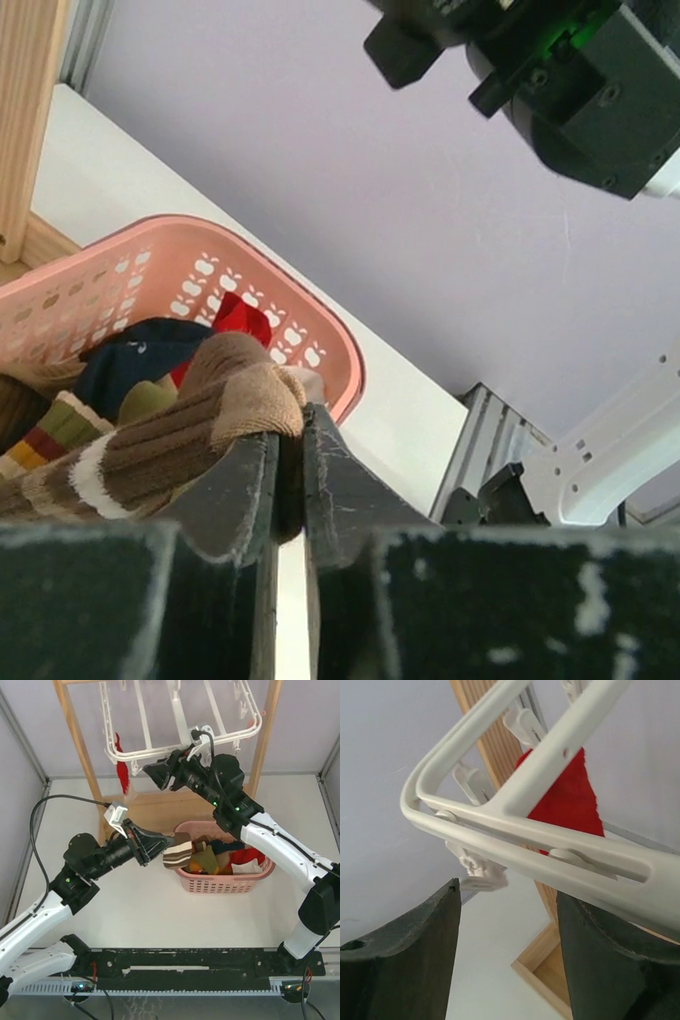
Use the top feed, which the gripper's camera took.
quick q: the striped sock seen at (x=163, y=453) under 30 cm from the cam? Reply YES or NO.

YES

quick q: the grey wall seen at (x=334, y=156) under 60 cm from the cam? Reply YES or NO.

NO

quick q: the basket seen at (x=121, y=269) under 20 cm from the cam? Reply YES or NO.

NO

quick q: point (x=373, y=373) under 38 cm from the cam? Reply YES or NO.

NO

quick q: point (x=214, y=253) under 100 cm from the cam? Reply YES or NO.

YES

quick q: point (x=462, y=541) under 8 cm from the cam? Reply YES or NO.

YES

